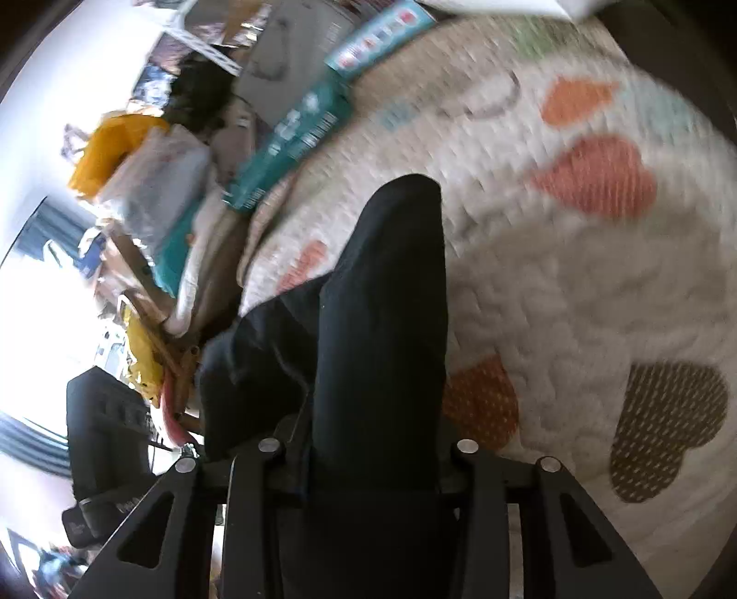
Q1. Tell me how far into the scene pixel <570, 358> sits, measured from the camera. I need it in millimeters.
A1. About 120 millimeters.

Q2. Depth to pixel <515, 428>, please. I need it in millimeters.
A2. About 128 millimeters.

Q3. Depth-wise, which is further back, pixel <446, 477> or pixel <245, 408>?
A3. Pixel <245, 408>.

